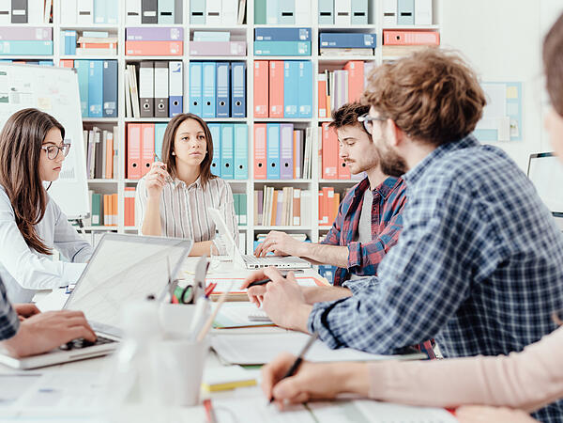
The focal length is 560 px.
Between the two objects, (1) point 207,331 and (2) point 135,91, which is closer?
(1) point 207,331

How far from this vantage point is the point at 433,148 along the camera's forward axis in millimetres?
1188

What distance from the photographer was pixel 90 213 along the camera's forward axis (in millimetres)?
3608

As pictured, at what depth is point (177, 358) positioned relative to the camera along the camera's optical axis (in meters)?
0.69

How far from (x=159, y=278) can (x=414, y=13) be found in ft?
10.0

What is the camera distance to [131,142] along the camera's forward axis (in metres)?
3.54

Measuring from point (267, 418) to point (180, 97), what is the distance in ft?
10.1

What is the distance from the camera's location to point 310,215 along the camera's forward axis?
366cm

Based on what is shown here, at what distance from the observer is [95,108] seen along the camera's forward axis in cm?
357

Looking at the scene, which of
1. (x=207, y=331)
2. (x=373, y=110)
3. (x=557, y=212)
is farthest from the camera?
(x=557, y=212)

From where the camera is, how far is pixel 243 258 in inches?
87.6

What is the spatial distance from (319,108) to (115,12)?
4.66ft

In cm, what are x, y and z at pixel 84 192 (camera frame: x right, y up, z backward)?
(-122, 12, -347)

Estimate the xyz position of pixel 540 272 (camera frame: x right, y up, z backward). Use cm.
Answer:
(45, -10, -95)

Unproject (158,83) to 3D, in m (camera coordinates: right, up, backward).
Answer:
(-0.79, 0.82, -3.56)

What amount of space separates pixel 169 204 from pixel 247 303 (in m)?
1.43

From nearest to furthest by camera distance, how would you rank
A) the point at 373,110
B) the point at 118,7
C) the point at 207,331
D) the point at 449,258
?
the point at 207,331, the point at 449,258, the point at 373,110, the point at 118,7

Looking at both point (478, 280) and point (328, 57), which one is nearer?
point (478, 280)

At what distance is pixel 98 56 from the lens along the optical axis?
3554 mm

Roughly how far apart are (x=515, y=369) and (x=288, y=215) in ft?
9.59

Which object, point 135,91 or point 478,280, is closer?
point 478,280

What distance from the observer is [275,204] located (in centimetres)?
368

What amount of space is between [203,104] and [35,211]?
1.74m
